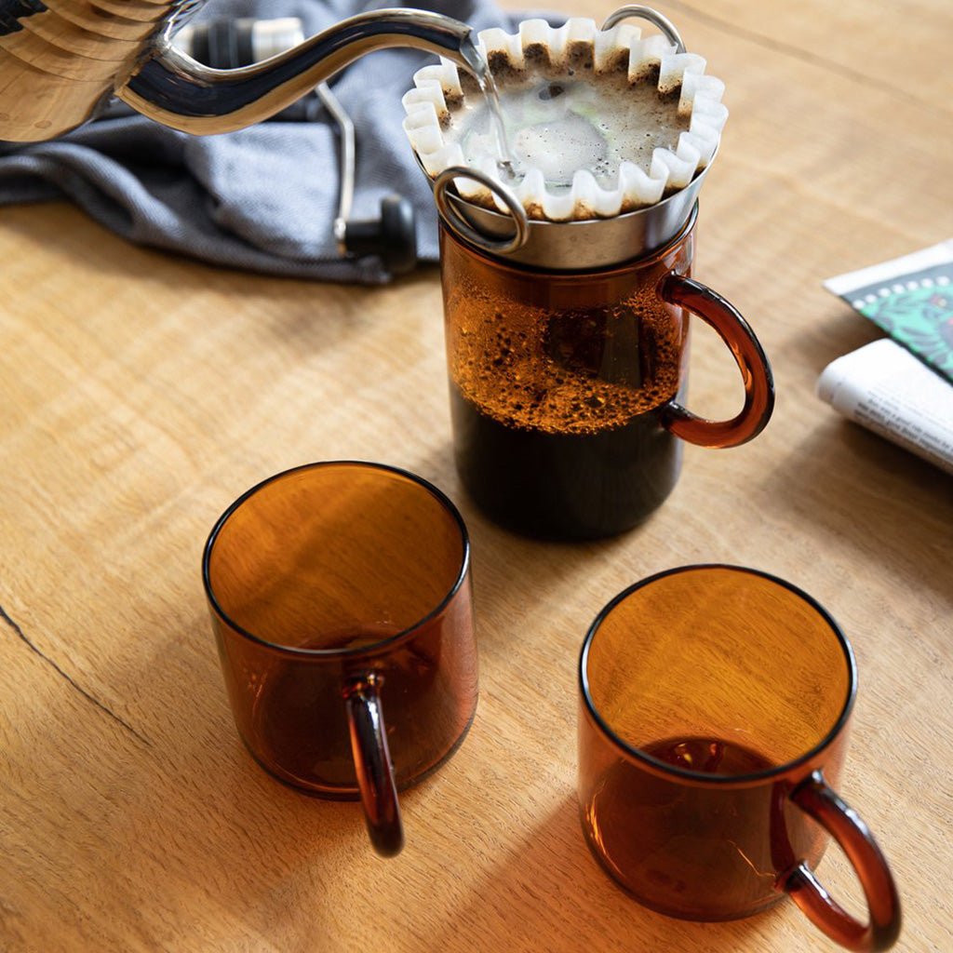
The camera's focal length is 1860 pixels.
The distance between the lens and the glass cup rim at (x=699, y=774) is 0.543 metres.
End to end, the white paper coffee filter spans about 0.114 metres.
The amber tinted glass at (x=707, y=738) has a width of 0.086 metres.
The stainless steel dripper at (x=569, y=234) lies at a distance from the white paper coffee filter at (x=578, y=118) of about 0.069 metres.
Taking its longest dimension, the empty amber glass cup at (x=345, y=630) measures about 0.135 metres.
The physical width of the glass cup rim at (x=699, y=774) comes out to 0.082 metres.
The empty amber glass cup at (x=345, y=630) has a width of 0.087 metres.
